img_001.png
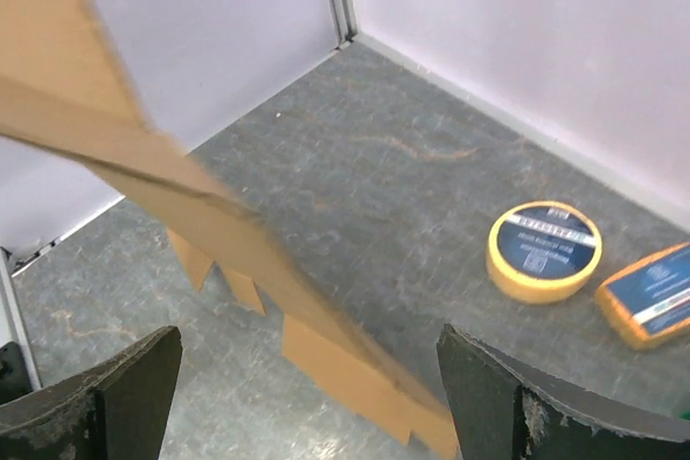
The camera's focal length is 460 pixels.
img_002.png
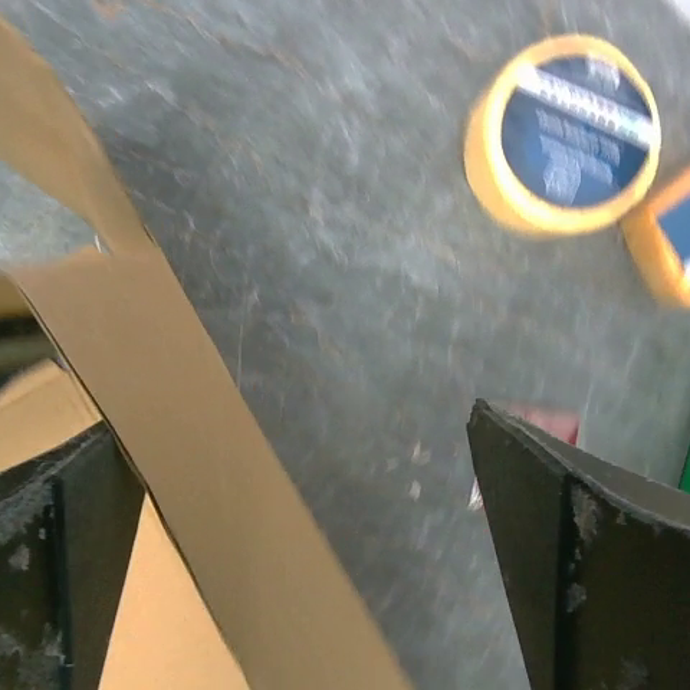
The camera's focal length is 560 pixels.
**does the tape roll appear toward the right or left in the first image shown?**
right

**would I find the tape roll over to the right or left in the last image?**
right

